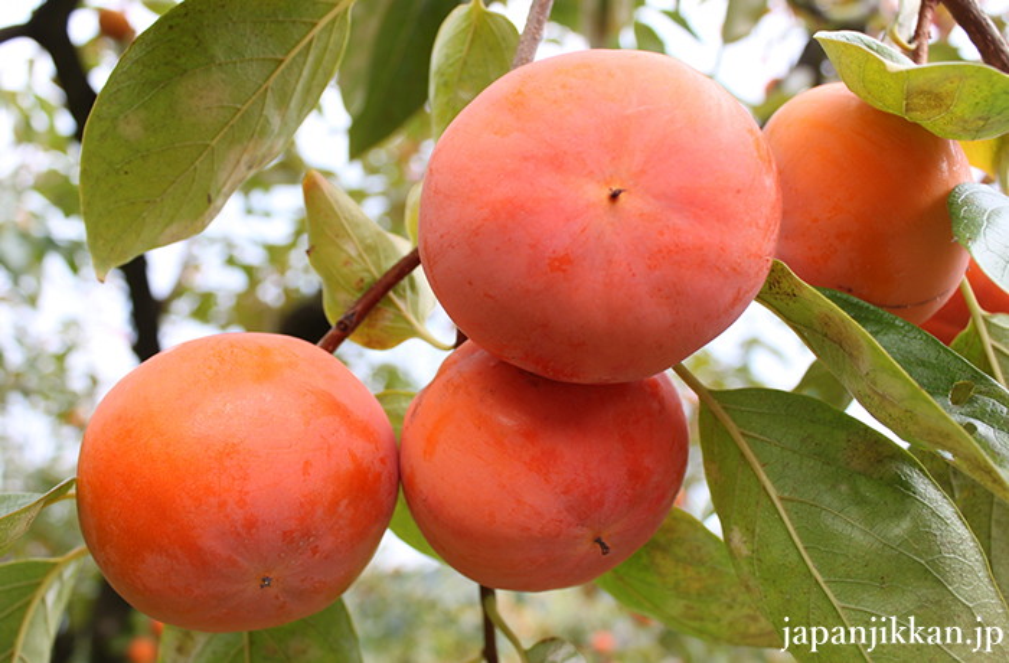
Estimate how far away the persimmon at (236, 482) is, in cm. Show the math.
Endpoints: (75, 482), (398, 482)
Real span ≈ 7.9 cm
Span in the image = 398 - 75 = 323 px
Focal length ≈ 1180 px
Depth = focal length · real span / span in the image = 1180 · 7.9 / 323 = 28.9 cm
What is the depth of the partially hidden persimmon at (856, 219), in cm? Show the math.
Endpoints: (844, 84), (844, 292)
Real span ≈ 5.4 cm
Span in the image = 292 - 84 = 208 px
Depth = focal length · real span / span in the image = 1180 · 5.4 / 208 = 30.6 cm
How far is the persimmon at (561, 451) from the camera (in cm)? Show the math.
Endpoints: (400, 466), (686, 466)
Real span ≈ 7.2 cm
Span in the image = 686 - 400 = 286 px
Depth = focal length · real span / span in the image = 1180 · 7.2 / 286 = 29.7 cm
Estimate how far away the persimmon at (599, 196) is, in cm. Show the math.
Endpoints: (419, 217), (781, 217)
Real span ≈ 8.0 cm
Span in the image = 781 - 419 = 362 px
Depth = focal length · real span / span in the image = 1180 · 8.0 / 362 = 26.1 cm
